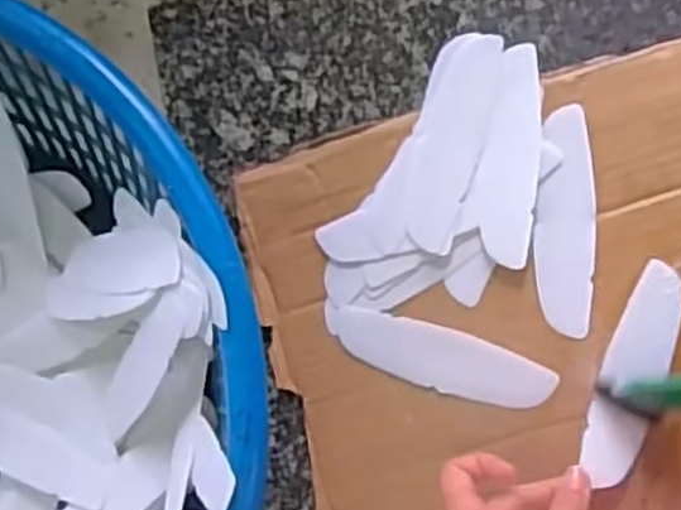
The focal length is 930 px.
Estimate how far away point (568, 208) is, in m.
0.56
